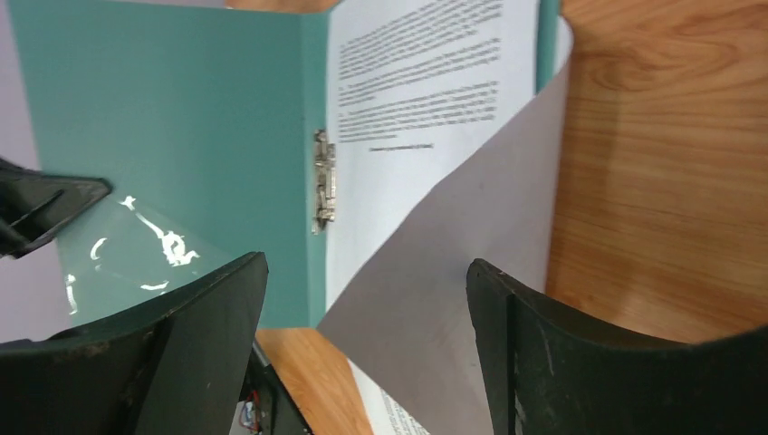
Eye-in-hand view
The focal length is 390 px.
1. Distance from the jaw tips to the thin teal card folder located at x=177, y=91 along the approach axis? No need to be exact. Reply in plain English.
Approx. 9 inches.
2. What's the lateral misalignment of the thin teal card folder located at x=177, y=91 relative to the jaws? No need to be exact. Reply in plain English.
Looks like 7 inches to the left.
